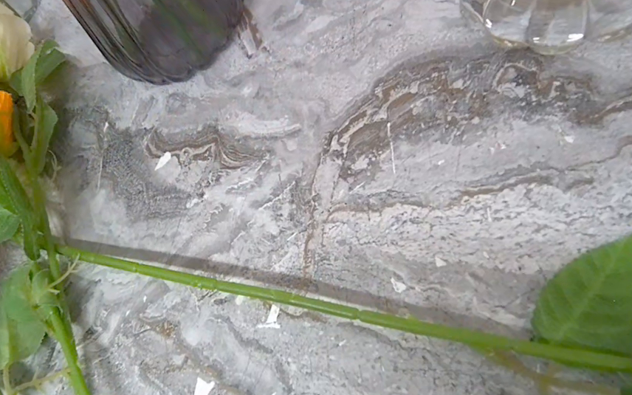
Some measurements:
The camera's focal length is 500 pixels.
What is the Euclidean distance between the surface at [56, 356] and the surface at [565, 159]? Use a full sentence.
The distance separating the surface at [56, 356] and the surface at [565, 159] is roughly 0.276 meters.
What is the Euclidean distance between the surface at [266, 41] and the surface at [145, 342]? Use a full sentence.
The distance separating the surface at [266, 41] and the surface at [145, 342] is roughly 0.178 meters.
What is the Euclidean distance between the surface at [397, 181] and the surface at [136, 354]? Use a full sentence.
The distance separating the surface at [397, 181] and the surface at [136, 354] is roughly 0.157 meters.
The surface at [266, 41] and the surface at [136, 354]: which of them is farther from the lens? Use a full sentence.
Ranking the surface at [266, 41] and the surface at [136, 354] by depth, the farther comes out as the surface at [266, 41].
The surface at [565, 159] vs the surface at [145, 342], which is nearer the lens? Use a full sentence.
Of the surface at [565, 159] and the surface at [145, 342], nearest the camera position is the surface at [565, 159].
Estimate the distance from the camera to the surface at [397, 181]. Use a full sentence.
From the lens, the surface at [397, 181] is about 0.239 meters away.
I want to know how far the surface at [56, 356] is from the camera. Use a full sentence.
The camera depth at the surface at [56, 356] is 0.268 meters.
